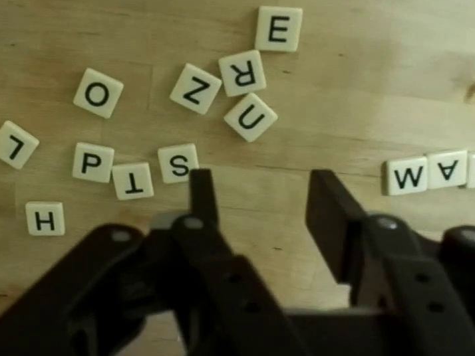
I'm curious how wide the loose block is. Report lengths in centimeters. Roughly is fine.
2cm.
Depth reading at the loose block?
Options: 72cm | 24cm | 14cm | 42cm
24cm
